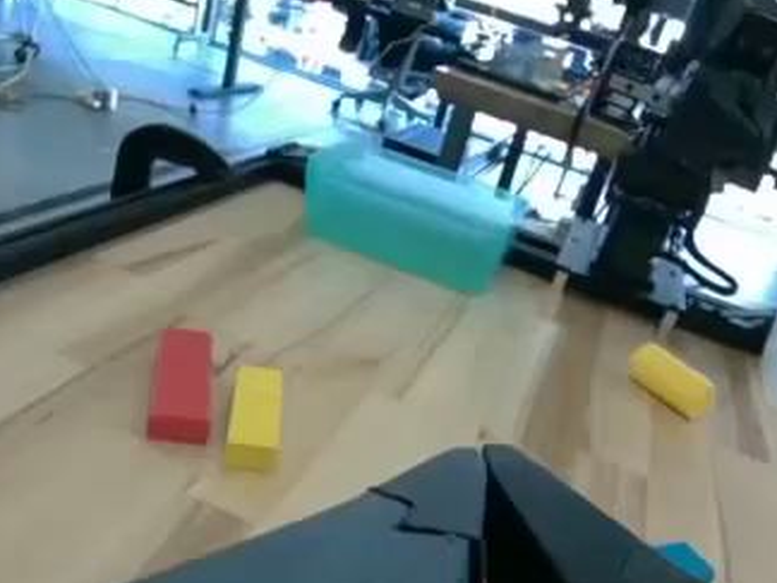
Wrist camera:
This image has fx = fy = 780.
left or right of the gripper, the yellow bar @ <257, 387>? With the gripper as reference, the yellow bar @ <257, 387> sits to the left.
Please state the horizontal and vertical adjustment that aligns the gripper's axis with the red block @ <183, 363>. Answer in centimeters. In the gripper frame, pointing the fingers straight at the red block @ <183, 363> calls for a shift of 13.0 centimeters to the left and 9.5 centimeters down.
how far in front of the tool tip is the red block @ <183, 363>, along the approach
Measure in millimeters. The approach-axis offset between the TCP and the red block @ <183, 363> is 291 millimeters.
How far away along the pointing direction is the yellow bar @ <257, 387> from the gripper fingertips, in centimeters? In the pointing direction, the distance still to close between the jaws and the yellow bar @ <257, 387> is 28.7 centimeters.
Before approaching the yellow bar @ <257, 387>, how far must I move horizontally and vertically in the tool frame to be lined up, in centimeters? The in-plane displacement from the gripper axis to the yellow bar @ <257, 387> amounts to 9.0 centimeters to the left and 10.7 centimeters down.
